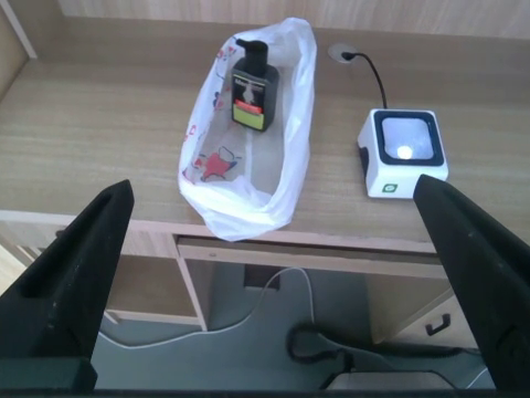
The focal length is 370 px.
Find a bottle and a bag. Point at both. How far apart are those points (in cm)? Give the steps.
Bottle: pixel (254, 75), depth ≈ 49.7 cm
Bag: pixel (242, 164), depth ≈ 53.4 cm
Gap in the image plane ≈ 11.7 cm
Depth gap = 53.4 - 49.7 = 3.7 cm
Distance = √(gap in the image plane² + depth gap²) = √(11.7² + 3.7²) = 12.3 cm
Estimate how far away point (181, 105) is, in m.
0.609
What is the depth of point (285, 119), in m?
0.552
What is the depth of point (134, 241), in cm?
57.8
